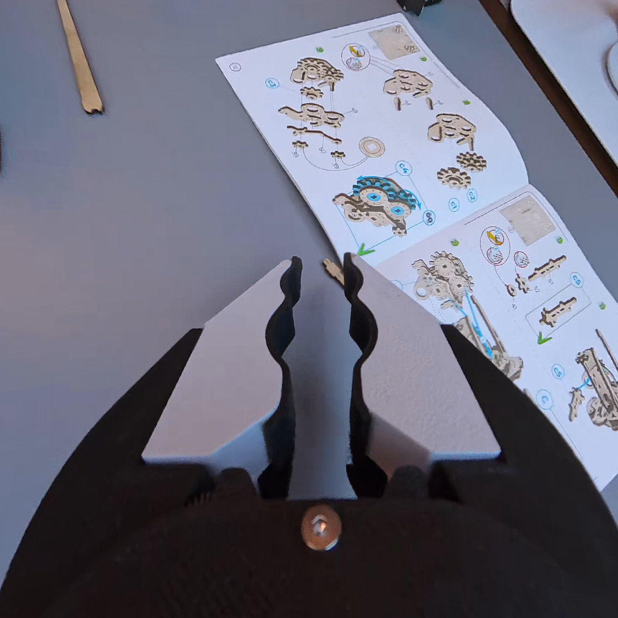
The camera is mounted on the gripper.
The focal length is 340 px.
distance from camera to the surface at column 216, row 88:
19.0 centimetres
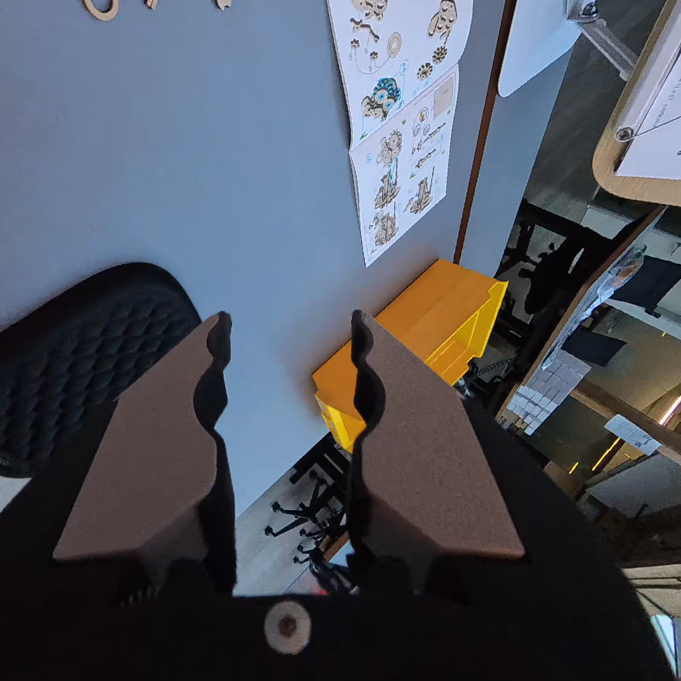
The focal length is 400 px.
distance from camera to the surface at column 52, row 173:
19.5 centimetres
